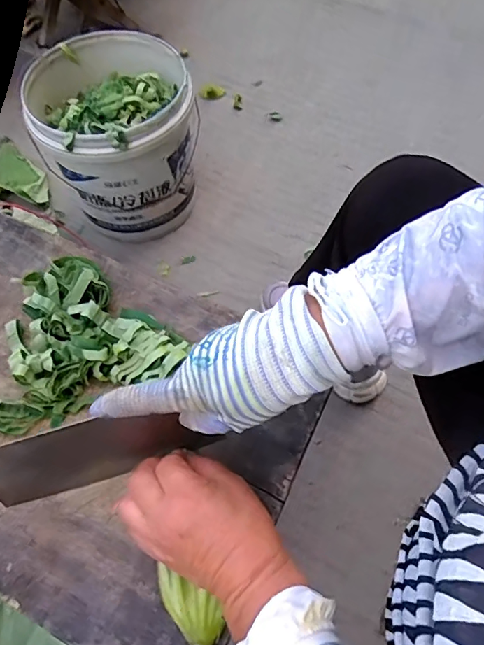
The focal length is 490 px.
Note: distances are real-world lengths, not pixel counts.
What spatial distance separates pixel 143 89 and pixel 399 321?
721 millimetres

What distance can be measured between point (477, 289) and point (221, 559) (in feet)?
0.748

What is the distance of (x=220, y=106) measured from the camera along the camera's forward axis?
3.681 feet

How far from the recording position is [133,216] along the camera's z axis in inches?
34.14

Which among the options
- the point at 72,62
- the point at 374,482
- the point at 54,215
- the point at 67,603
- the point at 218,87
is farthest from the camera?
the point at 218,87

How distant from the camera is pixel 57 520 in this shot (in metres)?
0.384

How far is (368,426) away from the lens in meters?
0.742

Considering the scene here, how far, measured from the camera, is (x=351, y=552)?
0.655 metres

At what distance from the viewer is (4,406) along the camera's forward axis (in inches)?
16.68

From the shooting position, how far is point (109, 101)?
0.768 meters

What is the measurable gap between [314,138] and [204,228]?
360 millimetres

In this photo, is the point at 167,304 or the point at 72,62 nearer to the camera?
the point at 167,304

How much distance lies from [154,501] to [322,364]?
15.0 centimetres

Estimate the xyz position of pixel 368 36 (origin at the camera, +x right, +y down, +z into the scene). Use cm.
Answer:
(32.3, -73.4, 124.9)

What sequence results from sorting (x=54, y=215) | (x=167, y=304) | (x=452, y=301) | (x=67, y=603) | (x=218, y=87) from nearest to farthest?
(x=452, y=301) → (x=67, y=603) → (x=167, y=304) → (x=54, y=215) → (x=218, y=87)

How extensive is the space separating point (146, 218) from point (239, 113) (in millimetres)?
401

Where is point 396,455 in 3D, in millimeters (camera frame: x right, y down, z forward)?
(229, 198, 725)

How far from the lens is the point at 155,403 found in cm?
33.0

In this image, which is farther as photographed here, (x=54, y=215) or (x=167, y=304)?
(x=54, y=215)

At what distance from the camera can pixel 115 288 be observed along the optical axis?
1.601ft

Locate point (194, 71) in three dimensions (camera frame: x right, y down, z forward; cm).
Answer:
(-11.3, -60.2, 116.7)

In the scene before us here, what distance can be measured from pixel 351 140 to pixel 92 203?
590 millimetres

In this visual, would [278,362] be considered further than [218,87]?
No
